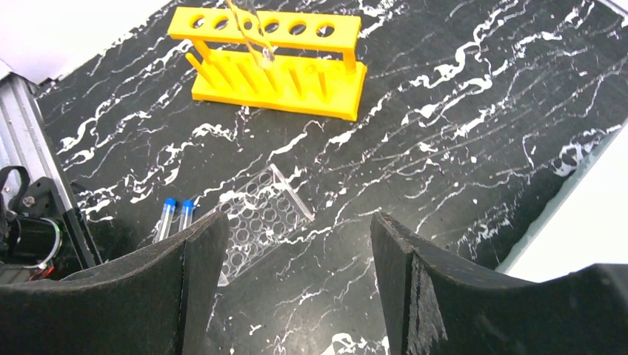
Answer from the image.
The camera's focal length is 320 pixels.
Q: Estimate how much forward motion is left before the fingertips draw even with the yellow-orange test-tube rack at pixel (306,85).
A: 0.279 m
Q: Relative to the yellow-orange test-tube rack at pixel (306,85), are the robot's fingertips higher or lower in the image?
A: lower
